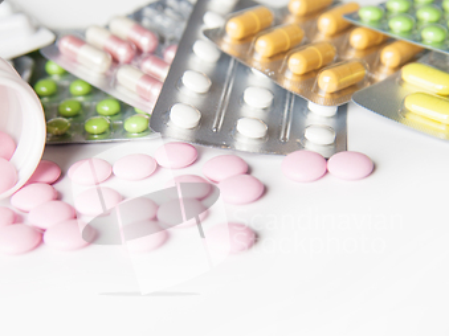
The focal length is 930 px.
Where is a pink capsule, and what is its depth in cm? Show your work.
Position in the image: (85, 53)
Endpoints: (58, 40), (109, 66)
Size in pixels = sqrt((109 - 58)**2 + (66 - 40)**2) = 57 px
Physical size ~ 1.7 cm
Depth = focal length * physical size / size in pixels = 930 * 1.7 / 57 = 27.7 cm
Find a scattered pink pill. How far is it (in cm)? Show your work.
Position in the image: (69, 236)
Endpoints: (44, 237), (94, 233)
Size in pixels = sqrt((94 - 44)**2 + (237 - 233)**2) = 50 px
Physical size ~ 1.2 cm
Depth = focal length * physical size / size in pixels = 930 * 1.2 / 50 = 22.3 cm
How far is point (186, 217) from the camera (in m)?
0.224
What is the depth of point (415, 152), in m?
0.250
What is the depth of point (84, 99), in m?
0.270
